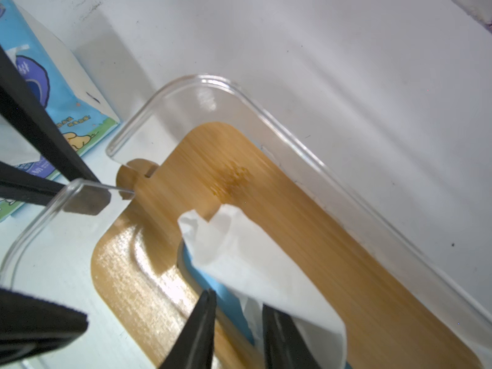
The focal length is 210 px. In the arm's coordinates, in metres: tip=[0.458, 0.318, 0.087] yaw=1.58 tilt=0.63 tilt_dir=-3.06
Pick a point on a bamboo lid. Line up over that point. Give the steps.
Bamboo lid: at (321, 255)
Where the gripper would land: (235, 301)
Gap right in the picture ≈ 0.040 m
Gap up in the picture ≈ 0.019 m
Picture right, in the arm's axes = (cos(yaw), sin(yaw)) = (cos(1.58), sin(1.58)) = (-0.009, 1.000)
Picture up, in the arm's axes = (-sin(yaw), cos(yaw)) = (-1.000, -0.009)
Move = gap right × picture right + gap up × picture up = 0.040 × (-0.009, 1.000) + 0.019 × (-1.000, -0.009) = (-0.019, 0.040) m
New position = tip + move = (0.458, 0.318) + (-0.019, 0.040) = (0.439, 0.358) m
Length of the move = √((-0.019)² + 0.040²) = 0.044 m
Lined up to begin with (within 0.02 m)? 0.044 ≥ 0.02, so no
